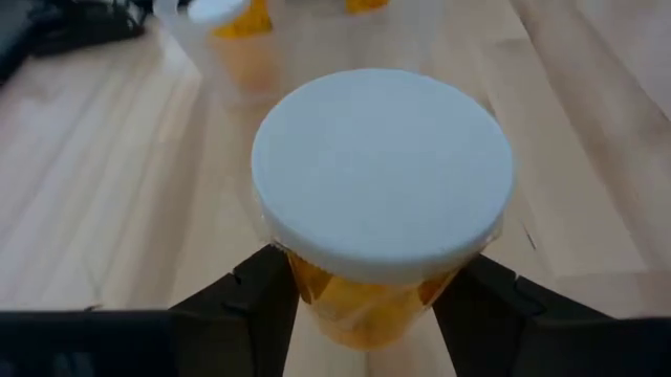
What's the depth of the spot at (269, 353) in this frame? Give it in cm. 7.3 cm
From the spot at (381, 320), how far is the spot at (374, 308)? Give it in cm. 1.2 cm
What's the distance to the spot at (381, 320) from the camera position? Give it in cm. 8.2 cm
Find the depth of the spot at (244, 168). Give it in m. 0.235 m
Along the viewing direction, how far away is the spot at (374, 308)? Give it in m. 0.072 m
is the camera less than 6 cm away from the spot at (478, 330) No
